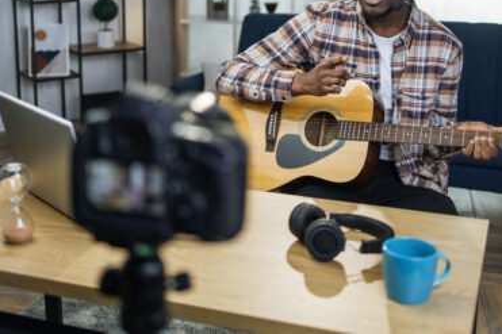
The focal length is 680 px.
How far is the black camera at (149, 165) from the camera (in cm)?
51.2
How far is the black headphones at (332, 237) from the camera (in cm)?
124.9
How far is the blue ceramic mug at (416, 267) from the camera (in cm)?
107.7
